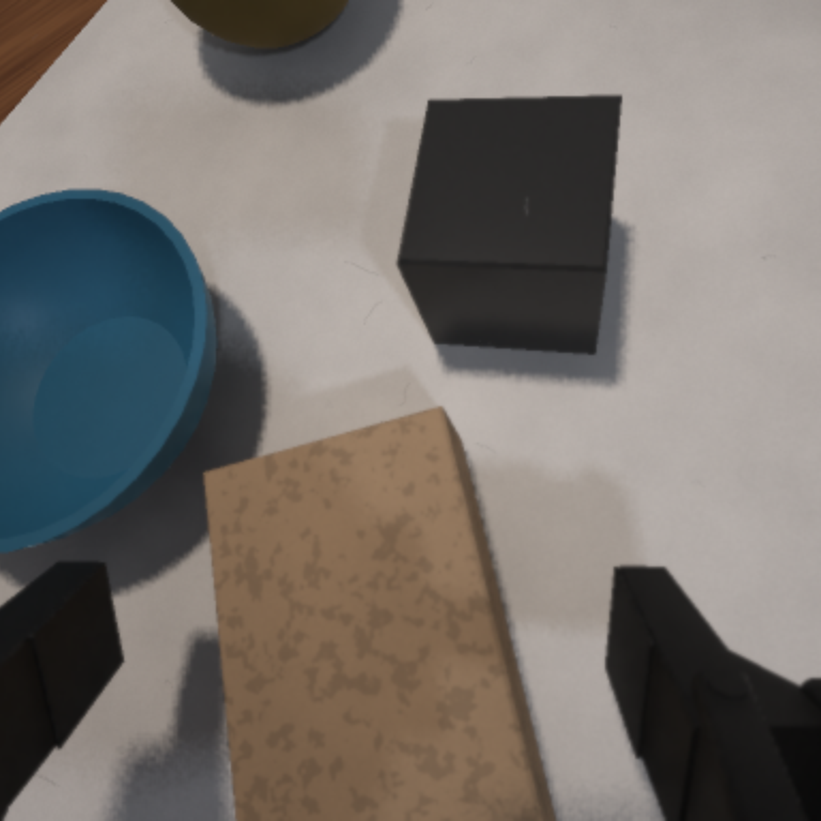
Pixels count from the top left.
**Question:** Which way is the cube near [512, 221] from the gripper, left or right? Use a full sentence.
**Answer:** In this image, the cube near [512, 221] sits on the gripper's right.

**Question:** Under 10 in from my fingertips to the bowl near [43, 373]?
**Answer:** yes

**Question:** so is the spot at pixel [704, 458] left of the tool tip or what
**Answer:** no

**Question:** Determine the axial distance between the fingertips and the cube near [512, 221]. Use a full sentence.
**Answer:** Projected onto the approach axis, the distance from the fingertips to the cube near [512, 221] comes to 3.3 cm.

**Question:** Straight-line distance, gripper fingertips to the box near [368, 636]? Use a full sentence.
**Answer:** The distance from the fingertips to the box near [368, 636] is 0.6 cm.

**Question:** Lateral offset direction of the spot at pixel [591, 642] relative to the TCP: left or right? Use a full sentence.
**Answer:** Aligning the TCP with the spot at pixel [591, 642] requires a shift to the right.

